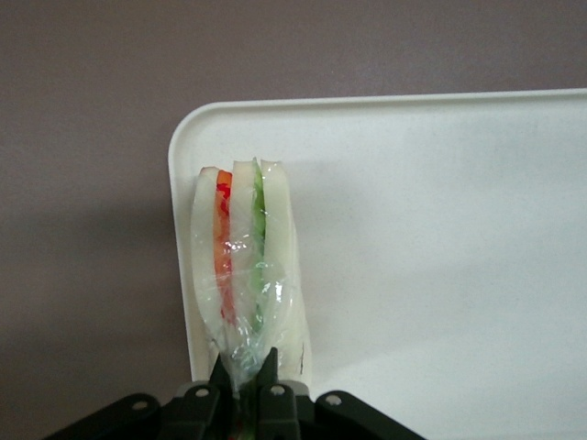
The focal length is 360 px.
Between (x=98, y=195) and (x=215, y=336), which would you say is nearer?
(x=215, y=336)

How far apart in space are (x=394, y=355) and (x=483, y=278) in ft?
0.27

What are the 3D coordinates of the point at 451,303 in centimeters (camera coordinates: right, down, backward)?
(11.0, 5.6, -24.9)

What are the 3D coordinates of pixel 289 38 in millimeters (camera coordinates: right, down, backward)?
(-4, -114, -218)

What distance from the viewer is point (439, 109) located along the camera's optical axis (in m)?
0.23

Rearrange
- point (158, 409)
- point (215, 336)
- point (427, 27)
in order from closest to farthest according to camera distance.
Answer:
point (158, 409)
point (215, 336)
point (427, 27)

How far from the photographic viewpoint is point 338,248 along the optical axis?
0.24m

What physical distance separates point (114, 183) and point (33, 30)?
0.10 metres

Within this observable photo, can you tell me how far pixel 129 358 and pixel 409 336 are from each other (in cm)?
19.8

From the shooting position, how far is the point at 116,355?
247 mm

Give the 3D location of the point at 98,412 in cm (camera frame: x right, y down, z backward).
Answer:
(-5.5, 5.3, -9.9)

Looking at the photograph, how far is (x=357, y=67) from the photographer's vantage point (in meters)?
0.22

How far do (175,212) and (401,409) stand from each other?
0.21m

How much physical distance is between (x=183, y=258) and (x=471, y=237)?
7.66 inches

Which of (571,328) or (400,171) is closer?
(400,171)

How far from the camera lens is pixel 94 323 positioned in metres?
0.24

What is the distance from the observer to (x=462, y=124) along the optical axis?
23.0 centimetres

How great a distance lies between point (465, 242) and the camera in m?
0.24

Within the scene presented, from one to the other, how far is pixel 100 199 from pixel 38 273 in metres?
0.07

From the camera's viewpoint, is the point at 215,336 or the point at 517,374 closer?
the point at 215,336

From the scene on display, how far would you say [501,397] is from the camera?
0.26 m

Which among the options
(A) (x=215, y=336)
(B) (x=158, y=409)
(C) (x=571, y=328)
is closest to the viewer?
(B) (x=158, y=409)

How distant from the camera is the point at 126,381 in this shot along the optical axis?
9.87 inches
